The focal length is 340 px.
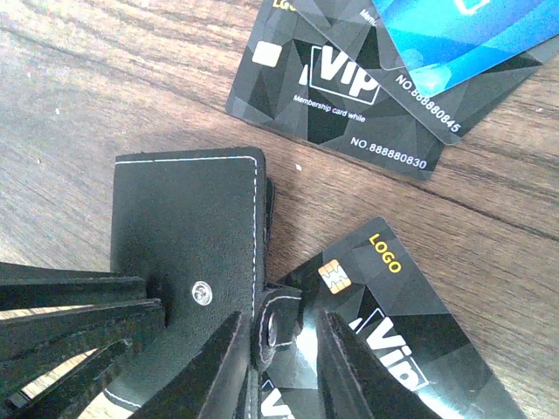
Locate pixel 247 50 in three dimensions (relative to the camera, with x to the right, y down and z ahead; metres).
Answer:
(-0.012, -0.065, 0.138)

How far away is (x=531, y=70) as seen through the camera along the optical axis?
105mm

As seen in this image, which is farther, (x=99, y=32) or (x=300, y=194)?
(x=99, y=32)

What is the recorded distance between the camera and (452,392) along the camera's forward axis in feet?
0.373

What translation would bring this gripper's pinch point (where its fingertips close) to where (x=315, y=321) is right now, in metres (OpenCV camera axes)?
(0.013, 0.008, 0.035)

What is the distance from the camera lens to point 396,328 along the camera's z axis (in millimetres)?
120

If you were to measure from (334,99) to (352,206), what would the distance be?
40 mm

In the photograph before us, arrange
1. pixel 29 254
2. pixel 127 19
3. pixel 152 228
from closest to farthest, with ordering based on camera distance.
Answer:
pixel 152 228 → pixel 127 19 → pixel 29 254

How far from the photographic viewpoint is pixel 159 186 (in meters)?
0.132

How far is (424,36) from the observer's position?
0.114 metres

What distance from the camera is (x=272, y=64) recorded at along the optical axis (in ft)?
0.443

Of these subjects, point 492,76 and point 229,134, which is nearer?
point 492,76

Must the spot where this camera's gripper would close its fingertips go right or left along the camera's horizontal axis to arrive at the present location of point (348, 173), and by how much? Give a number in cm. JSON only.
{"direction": "right", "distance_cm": 2.4}

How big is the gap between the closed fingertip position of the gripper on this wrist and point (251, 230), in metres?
0.035

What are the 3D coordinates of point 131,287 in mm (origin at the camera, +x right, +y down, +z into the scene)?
(-56, 30, 131)

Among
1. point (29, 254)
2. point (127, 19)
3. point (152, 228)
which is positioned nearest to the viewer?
point (152, 228)

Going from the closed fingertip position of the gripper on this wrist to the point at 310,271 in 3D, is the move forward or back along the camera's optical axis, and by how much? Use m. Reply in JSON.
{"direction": "forward", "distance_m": 0.035}

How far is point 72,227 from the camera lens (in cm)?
17.4

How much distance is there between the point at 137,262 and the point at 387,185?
0.102m

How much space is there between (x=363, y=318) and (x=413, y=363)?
2.2 centimetres

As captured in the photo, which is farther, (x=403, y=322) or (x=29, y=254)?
(x=29, y=254)

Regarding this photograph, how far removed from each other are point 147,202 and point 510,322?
0.135 meters

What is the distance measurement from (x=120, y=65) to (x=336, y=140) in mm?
113

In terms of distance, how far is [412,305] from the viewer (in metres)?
0.118

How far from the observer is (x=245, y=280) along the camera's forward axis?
0.378ft

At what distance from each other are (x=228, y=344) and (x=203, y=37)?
129mm

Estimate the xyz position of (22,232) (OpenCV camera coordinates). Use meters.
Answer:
(-0.142, 0.013, 0.187)
